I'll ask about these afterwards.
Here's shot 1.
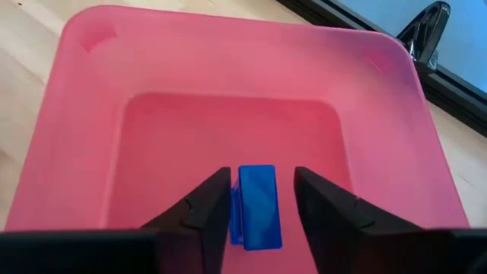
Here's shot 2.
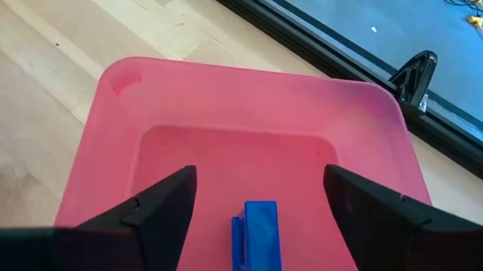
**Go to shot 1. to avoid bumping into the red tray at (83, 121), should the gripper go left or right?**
right

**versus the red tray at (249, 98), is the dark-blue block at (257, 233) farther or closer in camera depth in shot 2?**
closer

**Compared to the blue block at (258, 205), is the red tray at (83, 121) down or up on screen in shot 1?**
up

